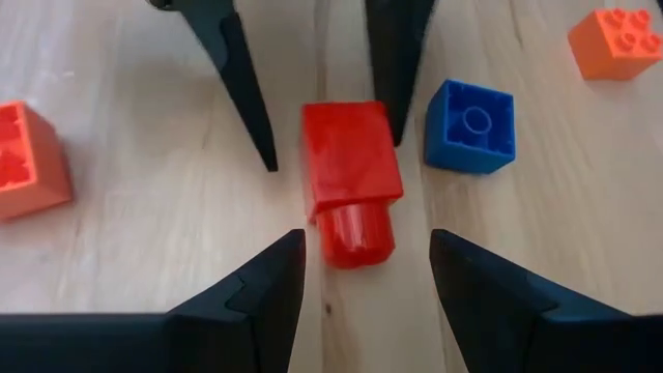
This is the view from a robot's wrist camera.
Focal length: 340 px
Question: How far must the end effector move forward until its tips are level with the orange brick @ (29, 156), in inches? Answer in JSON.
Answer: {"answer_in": 0.3}

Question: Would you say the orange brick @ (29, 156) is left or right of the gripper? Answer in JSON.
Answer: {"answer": "left"}

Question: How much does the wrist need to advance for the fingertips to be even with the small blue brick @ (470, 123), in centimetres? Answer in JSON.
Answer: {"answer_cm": 5.2}

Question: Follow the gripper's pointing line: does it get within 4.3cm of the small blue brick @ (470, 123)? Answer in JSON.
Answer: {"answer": false}

